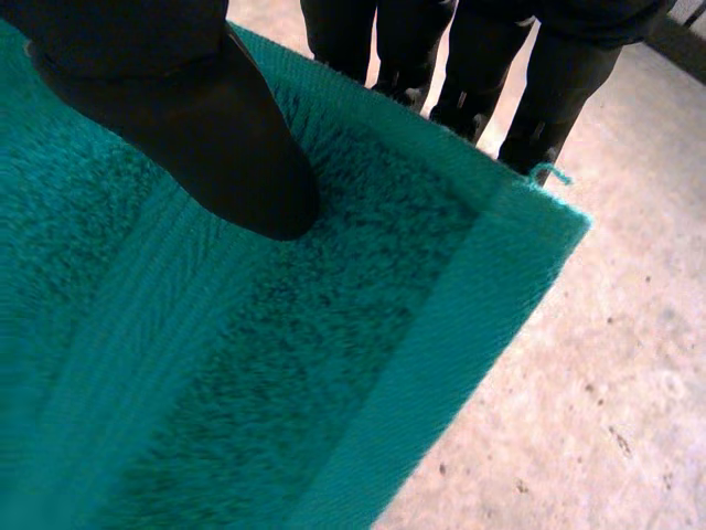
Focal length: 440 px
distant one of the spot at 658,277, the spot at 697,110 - the spot at 697,110
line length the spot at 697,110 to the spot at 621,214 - 462 mm
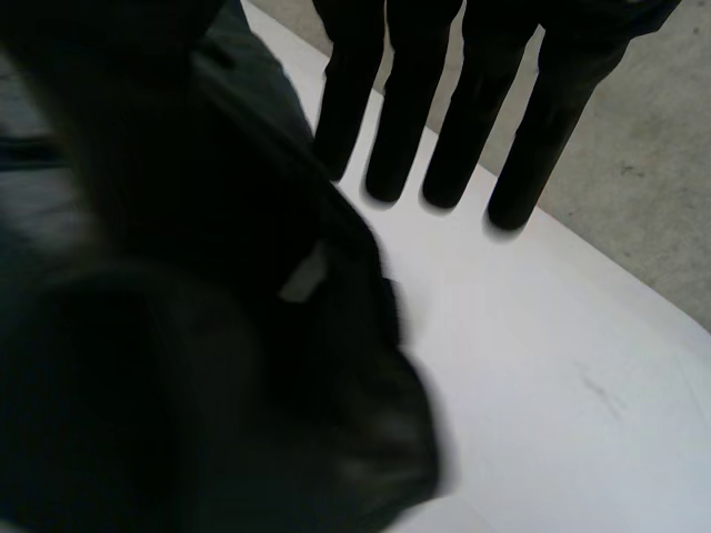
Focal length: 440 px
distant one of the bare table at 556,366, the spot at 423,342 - the bare table at 556,366
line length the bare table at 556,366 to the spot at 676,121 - 437 mm
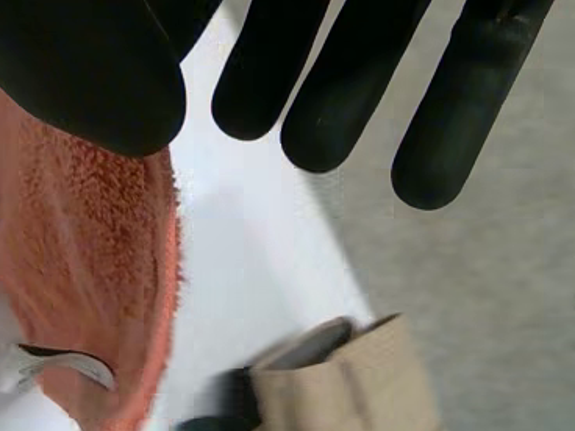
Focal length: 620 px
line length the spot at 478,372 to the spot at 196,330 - 419 mm
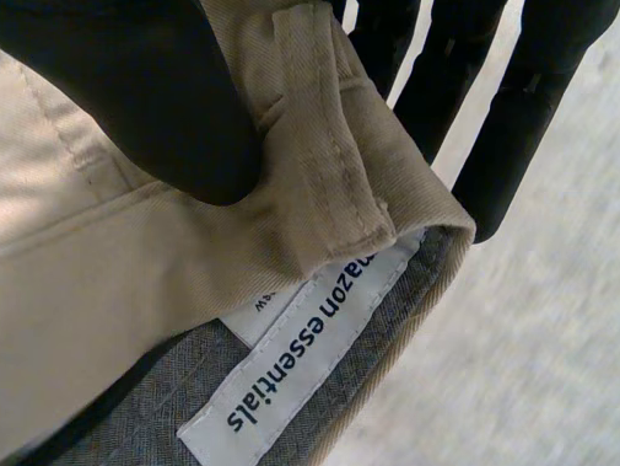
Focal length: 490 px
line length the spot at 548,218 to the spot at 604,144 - 97 mm
